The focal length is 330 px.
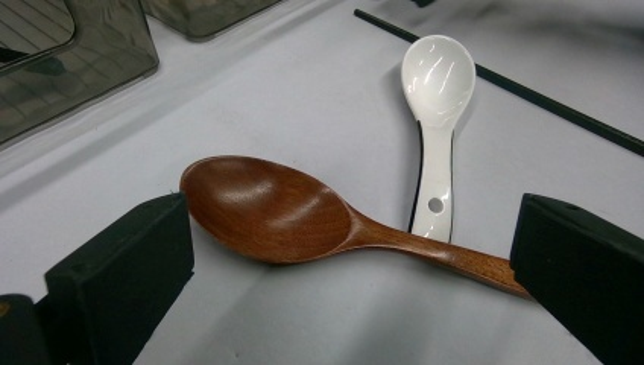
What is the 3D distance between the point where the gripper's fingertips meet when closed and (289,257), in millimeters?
30

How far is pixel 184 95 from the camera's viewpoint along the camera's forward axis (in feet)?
0.582

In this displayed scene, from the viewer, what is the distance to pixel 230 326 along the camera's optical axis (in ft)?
0.368

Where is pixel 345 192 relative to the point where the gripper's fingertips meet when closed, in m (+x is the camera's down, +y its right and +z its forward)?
(-0.003, 0.001, 0.037)

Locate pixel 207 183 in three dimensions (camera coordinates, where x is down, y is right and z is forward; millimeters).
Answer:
(0, -43, 124)

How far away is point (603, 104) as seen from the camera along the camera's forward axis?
21.2cm

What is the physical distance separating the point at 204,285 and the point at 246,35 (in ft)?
0.545

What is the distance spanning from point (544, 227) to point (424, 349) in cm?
6.4

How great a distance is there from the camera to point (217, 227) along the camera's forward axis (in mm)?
119

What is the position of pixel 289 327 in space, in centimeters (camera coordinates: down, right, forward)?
(5.0, -1.1, 11.3)

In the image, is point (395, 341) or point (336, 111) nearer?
point (395, 341)

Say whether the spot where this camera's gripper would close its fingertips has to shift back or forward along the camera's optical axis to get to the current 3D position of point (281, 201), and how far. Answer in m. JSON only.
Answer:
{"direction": "forward", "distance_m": 0.018}

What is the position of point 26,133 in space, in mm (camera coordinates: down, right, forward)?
(-22, -135, 149)

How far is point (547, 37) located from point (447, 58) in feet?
0.438

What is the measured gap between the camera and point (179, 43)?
0.204 metres

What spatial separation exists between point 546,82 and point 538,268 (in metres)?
0.195

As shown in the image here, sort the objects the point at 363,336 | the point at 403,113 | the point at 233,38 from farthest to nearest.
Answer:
1. the point at 233,38
2. the point at 403,113
3. the point at 363,336

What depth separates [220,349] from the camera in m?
0.108

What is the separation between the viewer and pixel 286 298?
0.119 metres

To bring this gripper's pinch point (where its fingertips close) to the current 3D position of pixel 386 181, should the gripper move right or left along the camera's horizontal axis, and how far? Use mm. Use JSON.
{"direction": "right", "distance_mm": 21}

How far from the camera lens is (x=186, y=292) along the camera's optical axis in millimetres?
117

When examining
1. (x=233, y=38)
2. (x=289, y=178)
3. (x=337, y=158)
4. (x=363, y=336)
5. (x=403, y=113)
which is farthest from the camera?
(x=233, y=38)

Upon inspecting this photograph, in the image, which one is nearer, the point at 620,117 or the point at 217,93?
the point at 217,93

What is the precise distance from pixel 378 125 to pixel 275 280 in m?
0.100

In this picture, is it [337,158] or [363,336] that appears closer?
[363,336]

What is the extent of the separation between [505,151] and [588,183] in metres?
0.044

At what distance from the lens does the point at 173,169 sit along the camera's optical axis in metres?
0.148
